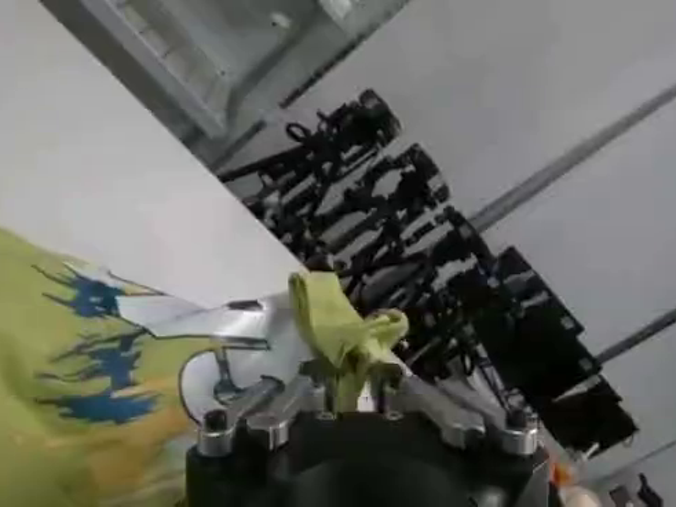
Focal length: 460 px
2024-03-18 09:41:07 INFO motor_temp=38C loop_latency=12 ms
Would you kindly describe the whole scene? The view is tilted, with a dark gripper at the bottom pinching some yellow-green fabric that has blue, white and orange printing on it. The fabric lies over a white surface, and a row of black equipment stands beyond its edge. Pale walls or panels with grey strips fill the background.
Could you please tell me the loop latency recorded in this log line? The loop latency recorded is 12 ms.
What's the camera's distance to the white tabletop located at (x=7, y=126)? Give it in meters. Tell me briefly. Looks like 0.30 metres.
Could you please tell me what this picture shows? A robot gripper is holding a bunched-up piece of yellow-green fabric with a printed design, above a white surface.
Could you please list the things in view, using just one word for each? Gripper, fabric, table, equipment, wall
